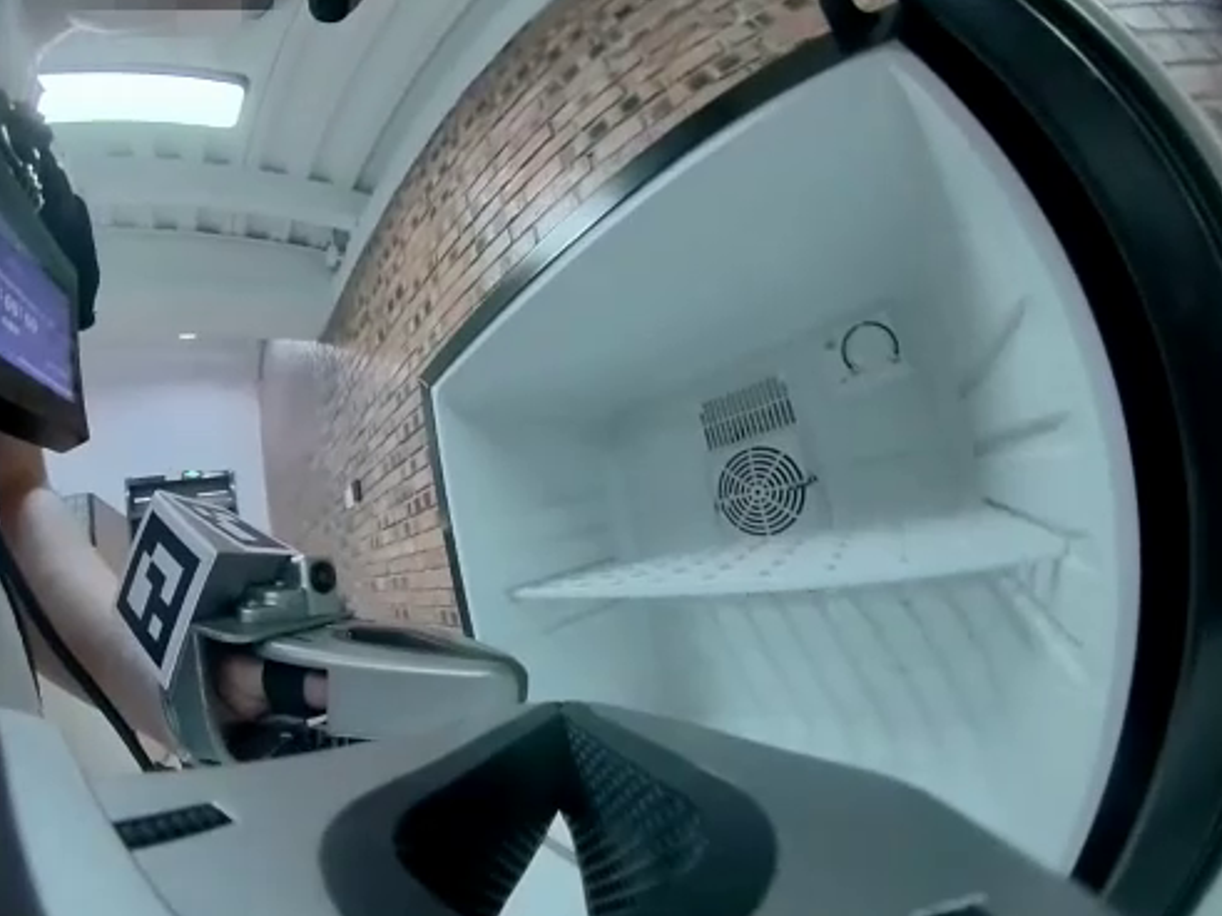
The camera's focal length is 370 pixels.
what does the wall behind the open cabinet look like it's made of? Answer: It looks like brick, or a brick-patterned covering.
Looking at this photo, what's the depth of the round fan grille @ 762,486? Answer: 31.6 centimeters.
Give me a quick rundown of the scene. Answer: A gripper is in front of an open, empty fridge-like cabinet with a white interior, a shelf and a fan grille at the back. To the left there's a second gripper-like device with a hand in it and a black-and-white marker cube on top, plus part of a screen. A brick-patterned wall and a white ceiling with a bright light are behind.
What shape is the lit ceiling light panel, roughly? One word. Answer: Rectangular
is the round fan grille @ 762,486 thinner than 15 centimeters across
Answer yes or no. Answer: Yes.
